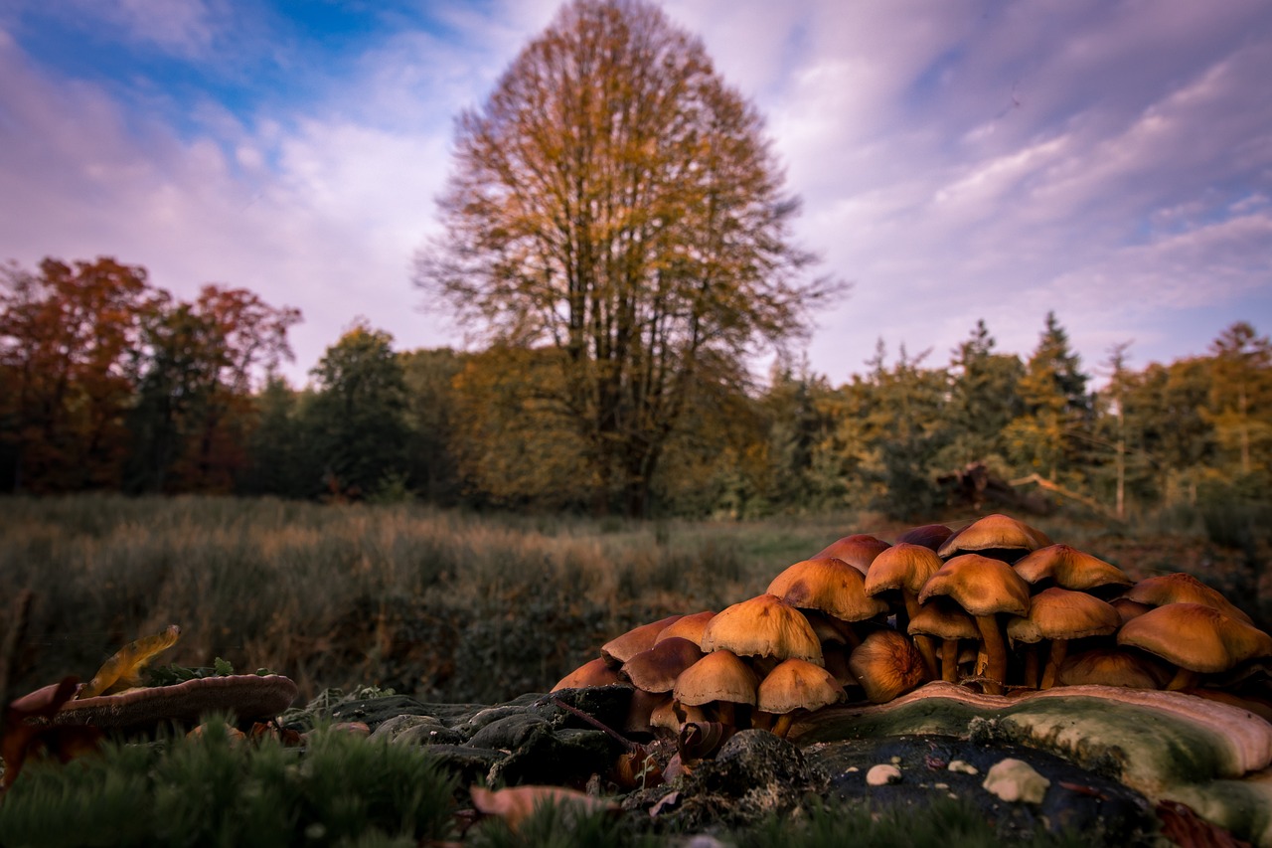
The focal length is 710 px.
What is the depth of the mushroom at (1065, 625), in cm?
27.0
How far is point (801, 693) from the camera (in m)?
0.272
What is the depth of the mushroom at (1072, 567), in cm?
29.2
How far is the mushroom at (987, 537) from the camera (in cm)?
30.9
